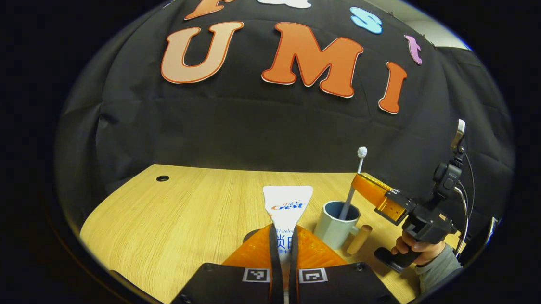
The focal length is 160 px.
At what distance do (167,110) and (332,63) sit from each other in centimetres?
67.1

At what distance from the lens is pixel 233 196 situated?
1.621ft

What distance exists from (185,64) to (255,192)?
604 mm

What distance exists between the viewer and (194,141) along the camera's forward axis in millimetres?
568

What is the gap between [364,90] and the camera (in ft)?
1.765

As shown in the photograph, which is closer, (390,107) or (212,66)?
(212,66)

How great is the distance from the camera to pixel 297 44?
425mm

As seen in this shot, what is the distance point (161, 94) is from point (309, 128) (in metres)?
0.621

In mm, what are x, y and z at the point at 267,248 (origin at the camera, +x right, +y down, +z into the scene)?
(-3, 66, 75)

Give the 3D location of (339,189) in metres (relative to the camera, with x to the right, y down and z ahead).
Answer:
(0.290, 0.179, 0.583)

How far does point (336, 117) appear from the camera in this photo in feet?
1.926

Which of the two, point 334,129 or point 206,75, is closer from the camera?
point 206,75

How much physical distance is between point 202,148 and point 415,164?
127.8 cm

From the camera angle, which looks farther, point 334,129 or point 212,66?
point 334,129

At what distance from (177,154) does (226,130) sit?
0.856ft

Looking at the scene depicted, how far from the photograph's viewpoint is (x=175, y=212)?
1.202ft

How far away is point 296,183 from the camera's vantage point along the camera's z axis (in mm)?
614

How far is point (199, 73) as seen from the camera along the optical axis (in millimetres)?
438

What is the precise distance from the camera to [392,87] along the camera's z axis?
0.528m

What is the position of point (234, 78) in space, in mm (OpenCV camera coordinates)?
(-132, -294, 474)

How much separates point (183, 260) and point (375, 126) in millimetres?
899
